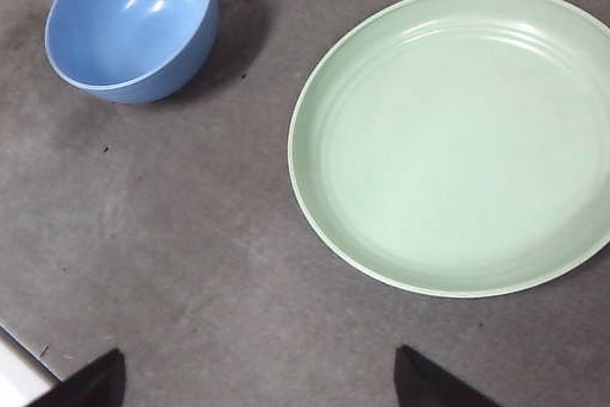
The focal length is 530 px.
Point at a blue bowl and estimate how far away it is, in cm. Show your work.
Position in the image: (132, 23)
Edge pixels: (46, 27), (217, 27)
Size in the image = 217 - 46 = 171 px
Physical size ≈ 13.1 cm
Depth = focal length · physical size / size in the image = 530 · 13.1 / 171 = 40.6 cm
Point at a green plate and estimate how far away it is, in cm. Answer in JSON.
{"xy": [459, 131], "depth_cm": 33.6}
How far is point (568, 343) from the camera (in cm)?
28.3
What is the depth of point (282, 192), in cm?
36.2
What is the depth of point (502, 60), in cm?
34.2
